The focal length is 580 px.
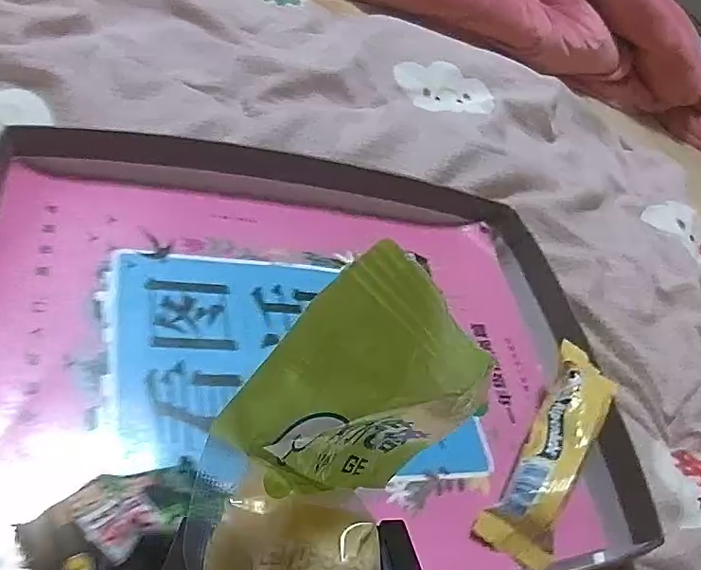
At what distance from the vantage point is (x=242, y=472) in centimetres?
9.3

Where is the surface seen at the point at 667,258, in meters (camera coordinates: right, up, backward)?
(0.274, 0.032, -0.454)

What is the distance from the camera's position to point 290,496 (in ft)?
0.306

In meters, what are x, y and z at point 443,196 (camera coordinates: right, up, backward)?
(0.057, 0.055, -0.354)

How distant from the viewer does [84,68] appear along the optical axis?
1.070 feet

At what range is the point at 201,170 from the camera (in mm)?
295

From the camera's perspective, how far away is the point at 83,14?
362 millimetres

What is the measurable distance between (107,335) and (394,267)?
17.0 cm

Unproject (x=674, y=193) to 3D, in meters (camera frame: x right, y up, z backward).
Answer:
(0.356, 0.113, -0.571)

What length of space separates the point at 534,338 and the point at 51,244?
263mm

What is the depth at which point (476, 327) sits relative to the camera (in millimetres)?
319

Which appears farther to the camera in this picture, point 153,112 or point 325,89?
point 325,89

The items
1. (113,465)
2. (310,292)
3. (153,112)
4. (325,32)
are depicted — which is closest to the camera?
(113,465)

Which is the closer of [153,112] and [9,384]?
[9,384]

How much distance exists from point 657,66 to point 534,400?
3.223 ft

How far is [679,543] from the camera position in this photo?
262 mm

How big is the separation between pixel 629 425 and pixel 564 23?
71.6 centimetres

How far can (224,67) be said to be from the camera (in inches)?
14.87

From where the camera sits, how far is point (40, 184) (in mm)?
253

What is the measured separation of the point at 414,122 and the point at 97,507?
35.2cm

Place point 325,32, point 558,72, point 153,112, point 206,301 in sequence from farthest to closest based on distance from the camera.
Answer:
point 558,72 > point 325,32 > point 153,112 > point 206,301

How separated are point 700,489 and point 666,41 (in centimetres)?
91.7

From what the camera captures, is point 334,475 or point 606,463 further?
point 606,463
